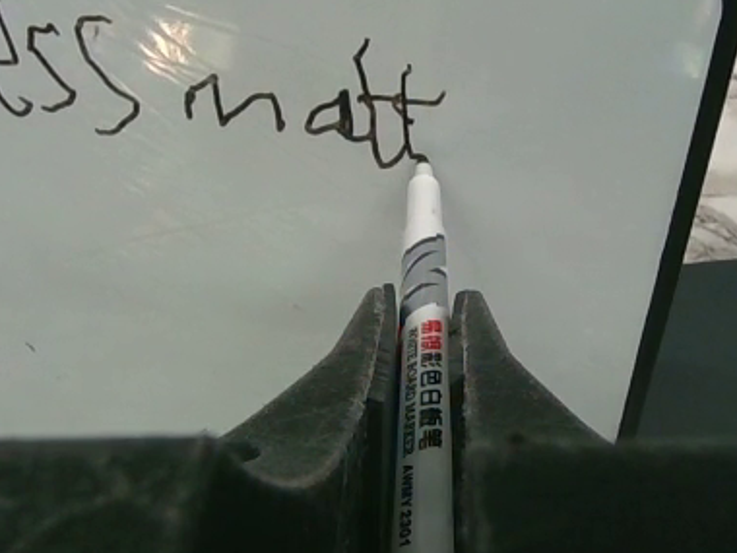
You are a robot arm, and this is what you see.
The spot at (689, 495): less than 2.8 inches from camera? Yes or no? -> yes
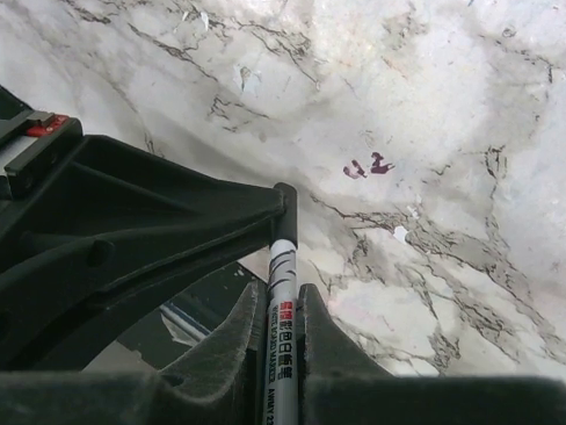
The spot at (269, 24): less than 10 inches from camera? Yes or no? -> yes
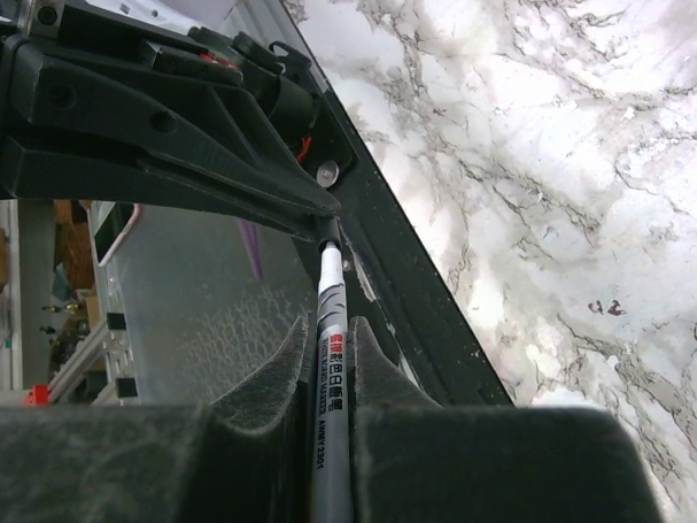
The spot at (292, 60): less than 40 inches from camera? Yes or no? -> yes
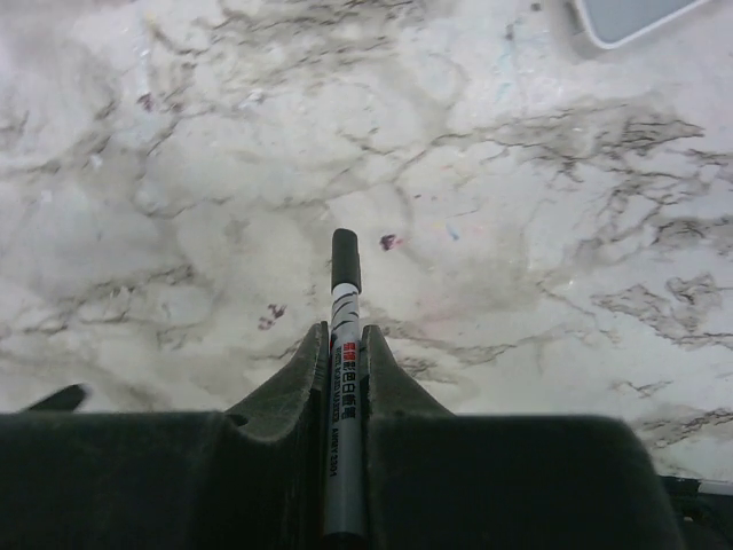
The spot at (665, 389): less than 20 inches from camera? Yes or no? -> yes
